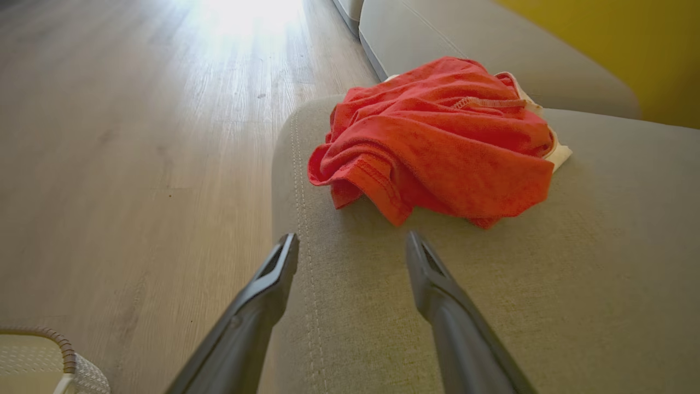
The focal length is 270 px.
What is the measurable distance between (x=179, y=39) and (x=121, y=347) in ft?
4.386

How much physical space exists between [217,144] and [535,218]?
0.816m

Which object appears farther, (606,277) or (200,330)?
(200,330)

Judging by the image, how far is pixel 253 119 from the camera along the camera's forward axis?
2.998 ft

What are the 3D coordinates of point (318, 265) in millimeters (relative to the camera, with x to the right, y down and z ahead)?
(-25, 56, 219)

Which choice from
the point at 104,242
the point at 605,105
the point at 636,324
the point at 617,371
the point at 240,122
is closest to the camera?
the point at 617,371

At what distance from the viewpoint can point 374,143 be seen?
0.186 metres

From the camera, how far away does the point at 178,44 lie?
1.206 m

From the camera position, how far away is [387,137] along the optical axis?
0.615ft

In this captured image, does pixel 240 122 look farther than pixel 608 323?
Yes

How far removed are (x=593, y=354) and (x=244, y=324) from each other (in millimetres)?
227

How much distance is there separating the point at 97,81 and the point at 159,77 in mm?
198

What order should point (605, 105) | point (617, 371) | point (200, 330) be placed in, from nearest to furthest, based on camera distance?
point (617, 371), point (200, 330), point (605, 105)

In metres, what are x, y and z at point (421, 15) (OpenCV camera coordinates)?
(0.228, -0.571, 0.840)

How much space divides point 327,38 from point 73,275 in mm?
1519

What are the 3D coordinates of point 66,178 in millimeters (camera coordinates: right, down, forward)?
(-703, -44, 644)

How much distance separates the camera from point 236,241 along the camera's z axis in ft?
1.980

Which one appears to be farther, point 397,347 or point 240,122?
point 240,122

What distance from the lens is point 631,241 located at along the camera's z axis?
0.242 m

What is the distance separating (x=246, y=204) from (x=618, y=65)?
3.768 feet

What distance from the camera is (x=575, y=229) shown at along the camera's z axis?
242 millimetres

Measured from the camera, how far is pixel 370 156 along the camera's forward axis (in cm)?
18.3

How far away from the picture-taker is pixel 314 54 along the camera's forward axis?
1.341m
